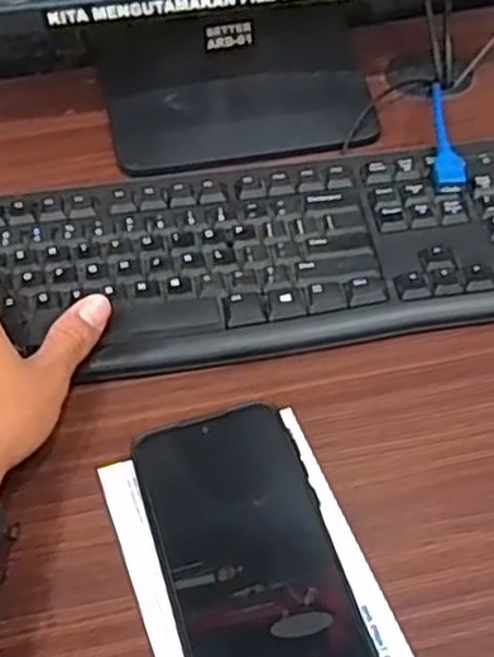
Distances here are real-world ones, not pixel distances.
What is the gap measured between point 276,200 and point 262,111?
103 millimetres

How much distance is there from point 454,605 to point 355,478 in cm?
8.1

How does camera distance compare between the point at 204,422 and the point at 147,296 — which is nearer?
the point at 204,422

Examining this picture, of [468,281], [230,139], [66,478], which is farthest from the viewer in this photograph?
[230,139]

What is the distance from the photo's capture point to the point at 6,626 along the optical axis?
1.178ft

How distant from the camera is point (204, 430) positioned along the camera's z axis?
412 millimetres

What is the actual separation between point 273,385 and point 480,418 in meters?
0.114

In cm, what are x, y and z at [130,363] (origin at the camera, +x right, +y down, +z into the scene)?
(-6.5, 2.1, 45.4)

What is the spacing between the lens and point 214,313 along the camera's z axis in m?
0.463

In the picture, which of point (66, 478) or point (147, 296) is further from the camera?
point (147, 296)

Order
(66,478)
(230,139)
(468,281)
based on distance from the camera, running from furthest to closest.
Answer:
1. (230,139)
2. (468,281)
3. (66,478)

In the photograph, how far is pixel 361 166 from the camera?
0.541m

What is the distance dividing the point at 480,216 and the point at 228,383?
0.192m

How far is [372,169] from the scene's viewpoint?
21.16 inches

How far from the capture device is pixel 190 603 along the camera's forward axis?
348mm

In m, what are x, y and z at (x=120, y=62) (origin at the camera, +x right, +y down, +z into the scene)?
(-0.096, -0.200, 0.657)

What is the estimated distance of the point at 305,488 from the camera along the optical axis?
1.263 feet

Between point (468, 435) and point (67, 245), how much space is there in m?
0.264

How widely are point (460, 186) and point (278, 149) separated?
5.22 inches

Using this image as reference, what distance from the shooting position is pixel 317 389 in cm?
43.7

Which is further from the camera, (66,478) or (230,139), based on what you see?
(230,139)

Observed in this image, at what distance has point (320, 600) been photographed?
0.343 m

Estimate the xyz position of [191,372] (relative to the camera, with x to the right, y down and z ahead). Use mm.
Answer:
(-31, 26, 456)
